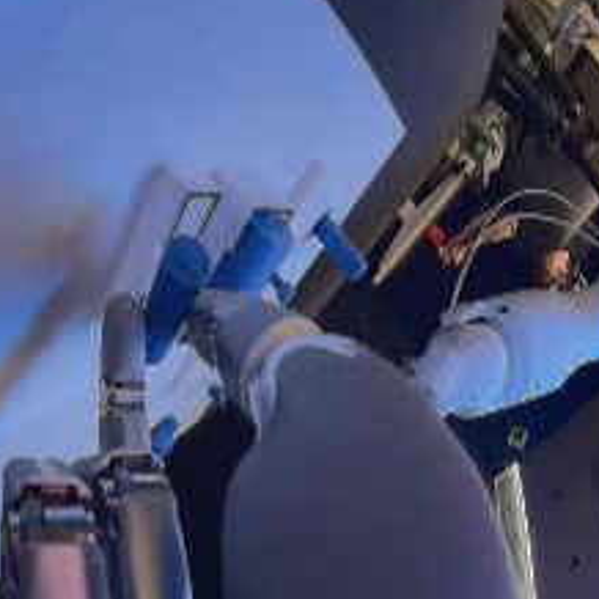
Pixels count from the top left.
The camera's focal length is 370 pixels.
In this picture, how far from the camera is the surface at (234,179)? Round it.
=> ~6in
Which is the more distant of the surface at (64,59) and the surface at (23,298)?
=> The surface at (23,298)
Using depth, how far is the surface at (320,48) from the surface at (23,298)? Round it.
=> ~5in
At what distance from the camera does the surface at (157,182) appear? Round it.
=> ~5in
please estimate depth for the surface at (289,23)
Round it.
=> ~5in
camera to the surface at (111,179) distance pls
Round it.
=> ~4in
